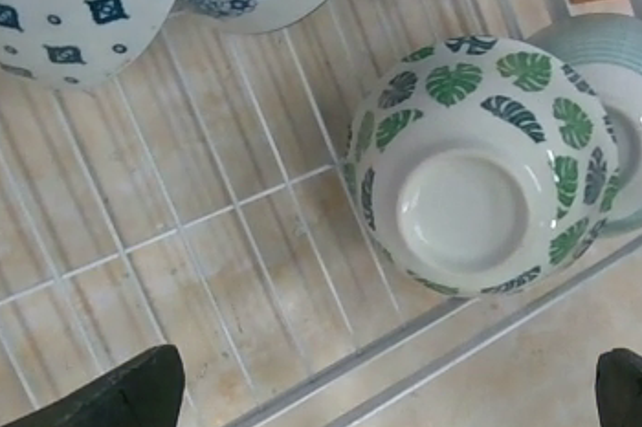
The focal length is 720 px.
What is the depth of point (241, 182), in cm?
35.9
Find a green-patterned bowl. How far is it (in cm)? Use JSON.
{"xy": [479, 169], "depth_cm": 27.0}
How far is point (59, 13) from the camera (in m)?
0.217
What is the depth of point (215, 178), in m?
0.353
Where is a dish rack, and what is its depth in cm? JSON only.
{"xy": [28, 237], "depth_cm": 31.3}
